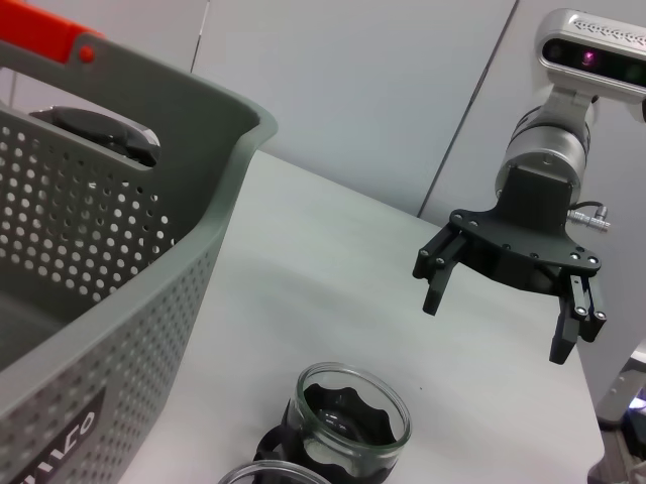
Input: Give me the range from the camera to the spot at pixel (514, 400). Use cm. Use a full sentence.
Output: The camera is separated from the spot at pixel (514, 400) by 52.2 centimetres.
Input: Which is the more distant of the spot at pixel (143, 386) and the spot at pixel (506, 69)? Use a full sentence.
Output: Between the spot at pixel (143, 386) and the spot at pixel (506, 69), the object deeper in the scene is the spot at pixel (506, 69).
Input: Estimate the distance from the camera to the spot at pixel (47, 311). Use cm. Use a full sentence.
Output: In this image, the depth of the spot at pixel (47, 311) is roughly 41.0 centimetres.
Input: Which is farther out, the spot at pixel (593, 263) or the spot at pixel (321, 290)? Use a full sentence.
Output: Ranking the spot at pixel (593, 263) and the spot at pixel (321, 290) by depth, the farther comes out as the spot at pixel (321, 290).
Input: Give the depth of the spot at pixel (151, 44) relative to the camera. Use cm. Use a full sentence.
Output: Measured from the camera, the spot at pixel (151, 44) is 78.1 centimetres away.
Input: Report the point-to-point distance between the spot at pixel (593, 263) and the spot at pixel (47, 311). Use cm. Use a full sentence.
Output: The real-world distance between the spot at pixel (593, 263) and the spot at pixel (47, 311) is approximately 34.3 centimetres.
